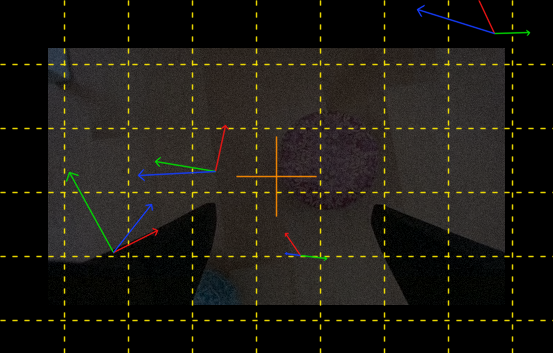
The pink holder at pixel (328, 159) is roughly 6.0 cm across.
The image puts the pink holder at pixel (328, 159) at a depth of 14.4 cm.
